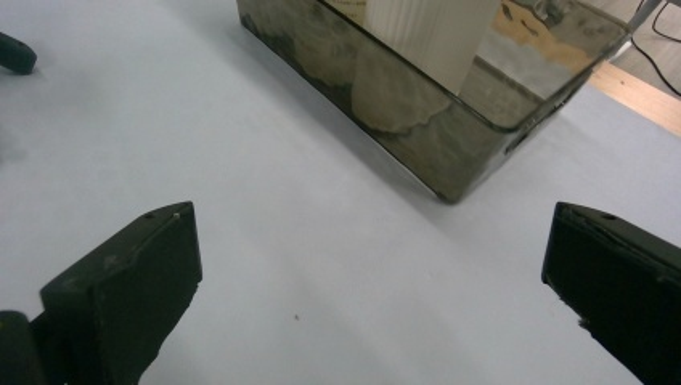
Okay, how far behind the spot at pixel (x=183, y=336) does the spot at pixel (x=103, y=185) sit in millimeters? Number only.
43
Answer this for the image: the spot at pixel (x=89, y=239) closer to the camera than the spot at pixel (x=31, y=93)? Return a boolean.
true
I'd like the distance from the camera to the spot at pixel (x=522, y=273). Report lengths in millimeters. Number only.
213
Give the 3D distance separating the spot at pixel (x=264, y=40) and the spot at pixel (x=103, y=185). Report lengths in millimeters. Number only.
175
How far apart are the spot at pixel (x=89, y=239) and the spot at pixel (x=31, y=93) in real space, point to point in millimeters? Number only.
143
